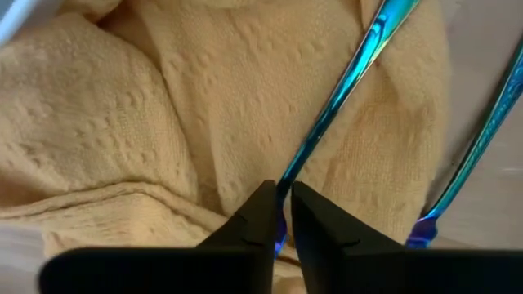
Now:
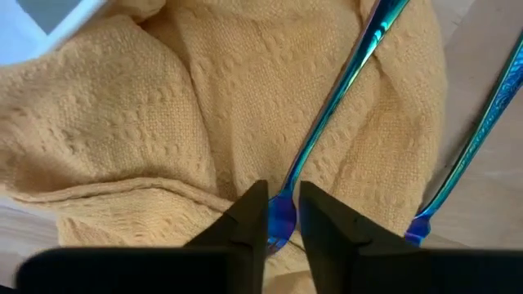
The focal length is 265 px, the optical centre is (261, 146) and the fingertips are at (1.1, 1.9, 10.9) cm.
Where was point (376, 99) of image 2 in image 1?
[370, 91]
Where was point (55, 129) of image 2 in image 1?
[13, 143]
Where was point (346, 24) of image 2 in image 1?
[331, 4]
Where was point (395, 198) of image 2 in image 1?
[394, 201]
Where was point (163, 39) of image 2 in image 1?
[126, 36]
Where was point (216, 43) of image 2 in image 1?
[186, 37]
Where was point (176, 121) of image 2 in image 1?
[151, 125]
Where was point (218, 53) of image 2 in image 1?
[190, 48]
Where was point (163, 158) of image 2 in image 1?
[140, 165]
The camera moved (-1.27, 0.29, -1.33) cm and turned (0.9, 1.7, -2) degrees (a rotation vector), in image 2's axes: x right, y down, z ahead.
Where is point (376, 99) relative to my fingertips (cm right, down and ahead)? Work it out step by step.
Same point in image 1: (370, 91)
Lens distortion: small
With the camera's turn undone = (370, 91) rotated by (-0.9, -1.7, 2) degrees = (362, 100)
Shift in x = 362 − 376 = -14 px
Pixels from centre = 362 − 261 = 101 px
Depth = (focal length × move right − pixels from centre × move ahead) / shift = (265 × (-1.27) − 101 × (-1.33)) / (-14) = (-336.55 − (-134.33)) / (-14) = -202.22 / (-14) = 14.4 cm
Right of the camera = (x − centre x) × depth / focal length = (376 − 261) × 14.4 / 265 = 6.2 cm
Down from the camera = (y − centre y) × depth / focal length = (99 − 146) × 14.4 / 265 = -2.6 cm
From the fingertips = (right, down, depth) − fingertips = (6.2, -2.6, 14.4) − (1.1, 1.9, 10.9) = (5.1, -4.5, 3.5) cm
Would closing now pinch that exact spot? no
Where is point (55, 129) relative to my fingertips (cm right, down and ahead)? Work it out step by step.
Same point in image 1: (13, 143)
Lens distortion: small
With the camera's turn undone = (13, 143) rotated by (-0.9, -1.7, 2) degrees = (-2, 138)
Shift in x = -2 − 55 = -57 px
Pixels from centre = -2 − 261 = -263 px
Depth = (focal length × move right − pixels from centre × move ahead) / shift = (265 × (-1.27) − (-263) × (-1.33)) / (-57) = (-336.55 − 349.79) / (-57) = -686.34 / (-57) = 12.0 cm
Right of the camera = (x − centre x) × depth / focal length = (55 − 261) × 12.0 / 265 = -9.3 cm
Down from the camera = (y − centre y) × depth / focal length = (129 − 146) × 12.0 / 265 = -0.8 cm
From the fingertips = (right, down, depth) − fingertips = (-9.3, -0.8, 12.0) − (1.1, 1.9, 10.9) = (-10.4, -2.7, 1.1) cm
Would closing now pinch that exact spot? no
